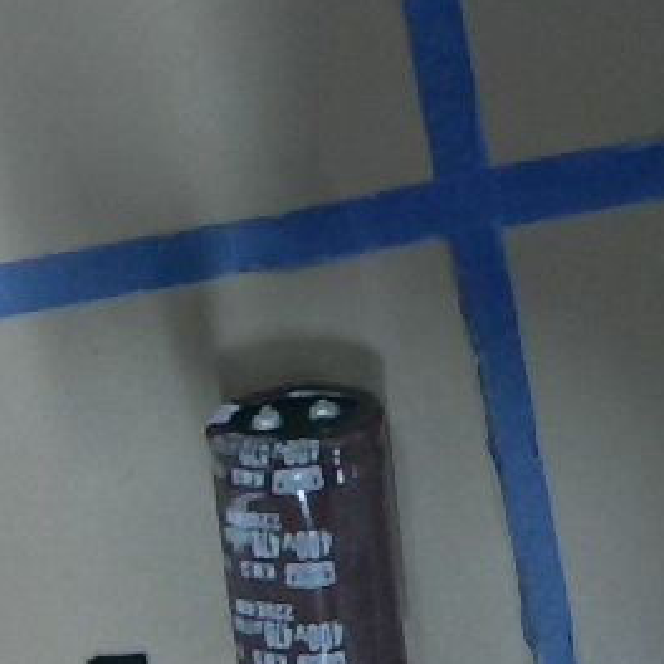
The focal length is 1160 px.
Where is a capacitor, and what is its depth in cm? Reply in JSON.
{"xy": [308, 552], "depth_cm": 18.8}
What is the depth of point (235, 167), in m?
0.202
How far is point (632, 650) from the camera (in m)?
0.221
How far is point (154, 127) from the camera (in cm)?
20.1
